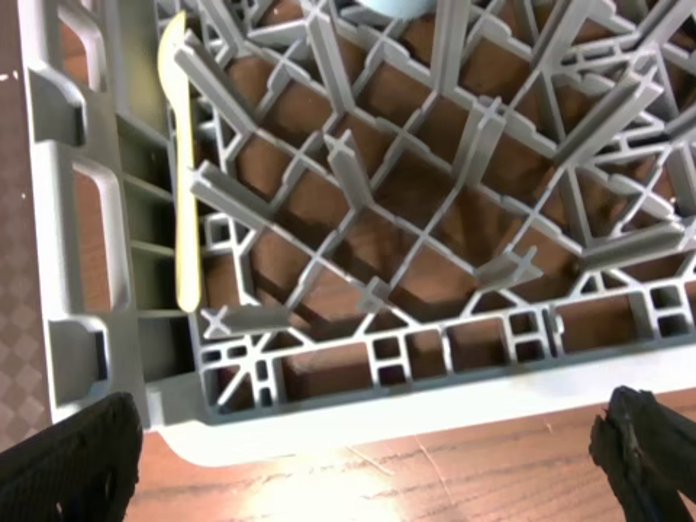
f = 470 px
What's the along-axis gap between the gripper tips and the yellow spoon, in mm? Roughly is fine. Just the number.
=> 132
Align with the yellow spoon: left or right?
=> left
